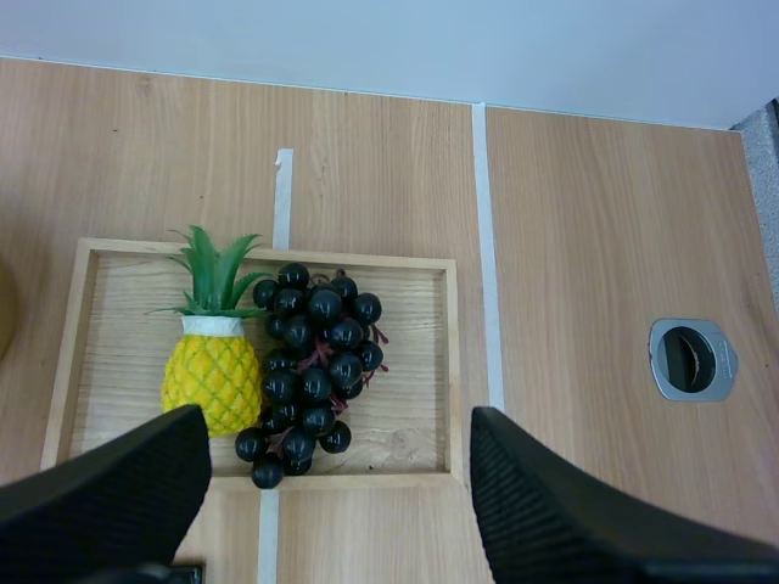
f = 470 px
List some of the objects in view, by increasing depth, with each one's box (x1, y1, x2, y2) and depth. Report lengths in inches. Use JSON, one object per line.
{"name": "yellow toy pineapple", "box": [162, 226, 268, 437], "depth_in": 10.6}
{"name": "black grape bunch", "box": [235, 263, 388, 489], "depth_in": 11.7}
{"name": "wooden tray", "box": [41, 238, 463, 489], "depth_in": 13.3}

